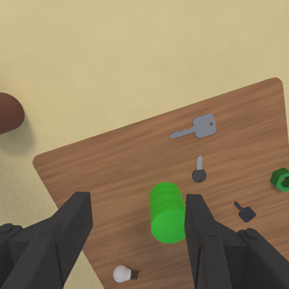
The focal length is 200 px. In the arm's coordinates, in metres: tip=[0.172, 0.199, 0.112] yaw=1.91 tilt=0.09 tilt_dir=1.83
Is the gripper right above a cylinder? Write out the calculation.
Cylinder: pixel (167, 213)
Spot straight below the gripper: (140, 141)
Offset right in the picture: about 0.027 m
Offset up in the picture: about -0.058 m
Picture right, in the arm's axes = (cos(yaw), sin(yaw)) = (cos(1.91), sin(1.91)) = (-0.333, 0.943)
Picture up, in the arm's axes = (-sin(yaw), cos(yaw)) = (-0.943, -0.333)
Move = offset right * picture right + offset up * picture up = 0.027 * (-0.333, 0.943) + (-0.058) * (-0.943, -0.333) = (0.046, 0.045) m
Target = tip + move = (0.172, 0.199) + (0.046, 0.045) = (0.218, 0.244) m
Length of the move = sqrt(0.046^2 + 0.045^2) = 0.064 m
Lined up (within 0.02 m)? 0.064 >= 0.02, so no
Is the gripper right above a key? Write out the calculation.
Key: pixel (199, 127)
Spot straight below the gripper: (140, 141)
Offset right in the picture: about 0.069 m
Offset up in the picture: about 0.018 m
Picture right, in the arm's axes = (cos(yaw), sin(yaw)) = (cos(1.91), sin(1.91)) = (-0.333, 0.943)
Picture up, in the arm's axes = (-sin(yaw), cos(yaw)) = (-0.943, -0.333)
Move = offset right * picture right + offset up * picture up = 0.069 * (-0.333, 0.943) + 0.018 * (-0.943, -0.333) = (-0.040, 0.059) m
Target = tip + move = (0.172, 0.199) + (-0.040, 0.059) = (0.132, 0.258) m
Length of the move = sqrt((-0.040)^2 + 0.059^2) = 0.071 m
Lined up (within 0.02 m)? 0.071 >= 0.02, so no
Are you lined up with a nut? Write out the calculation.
Nut: pixel (286, 182)
Spot straight below the gripper: (140, 141)
Offset right in the picture: about 0.193 m
Offset up in the picture: about -0.055 m
Picture right, in the arm's axes = (cos(yaw), sin(yaw)) = (cos(1.91), sin(1.91)) = (-0.333, 0.943)
Picture up, in the arm's axes = (-sin(yaw), cos(yaw)) = (-0.943, -0.333)
Move = offset right * picture right + offset up * picture up = 0.193 * (-0.333, 0.943) + (-0.055) * (-0.943, -0.333) = (-0.012, 0.200) m
Target = tip + move = (0.172, 0.199) + (-0.012, 0.200) = (0.160, 0.399) m
Length of the move = sqrt((-0.012)^2 + 0.200^2) = 0.200 m
Lined up (within 0.02 m)? 0.200 >= 0.02, so no
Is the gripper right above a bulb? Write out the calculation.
Bulb: pixel (124, 274)
Spot straight below the gripper: (140, 141)
Offset right in the picture: about -0.022 m
Offset up in the picture: about -0.184 m
Picture right, in the arm's axes = (cos(yaw), sin(yaw)) = (cos(1.91), sin(1.91)) = (-0.333, 0.943)
Picture up, in the arm's axes = (-sin(yaw), cos(yaw)) = (-0.943, -0.333)
Move = offset right * picture right + offset up * picture up = -0.022 * (-0.333, 0.943) + (-0.184) * (-0.943, -0.333) = (0.181, 0.041) m
Target = tip + move = (0.172, 0.199) + (0.181, 0.041) = (0.353, 0.240) m
Length of the move = sqrt(0.181^2 + 0.041^2) = 0.186 m
Lined up (within 0.02 m)? 0.186 >= 0.02, so no
